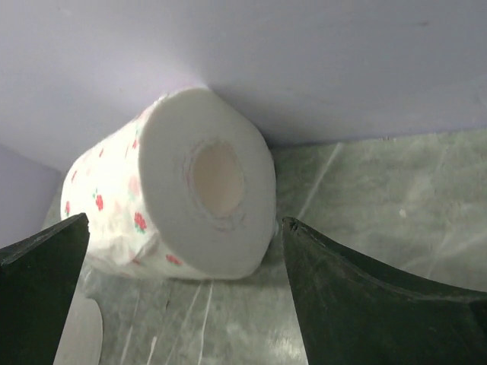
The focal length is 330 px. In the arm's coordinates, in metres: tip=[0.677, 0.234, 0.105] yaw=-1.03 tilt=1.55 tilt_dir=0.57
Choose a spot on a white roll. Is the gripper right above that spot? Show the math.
White roll: at (170, 185)
Going straight down, the gripper lands at: (294, 270)
Offset right in the picture ~ -0.008 m
Offset up in the picture ~ 0.025 m
Picture right, in the arm's axes = (cos(yaw), sin(yaw)) = (cos(-1.03), sin(-1.03)) = (0.515, -0.857)
Picture up, in the arm's axes = (-sin(yaw), cos(yaw)) = (0.857, 0.515)
Move = offset right * picture right + offset up * picture up = -0.008 * (0.515, -0.857) + 0.025 * (0.857, 0.515) = (0.017, 0.020) m
New position = tip + move = (0.677, 0.234) + (0.017, 0.020) = (0.694, 0.254) m
Length of the move = sqrt(0.017**2 + 0.020**2) = 0.026 m
Lined up (within 0.02 m)? 0.026 >= 0.02, so no
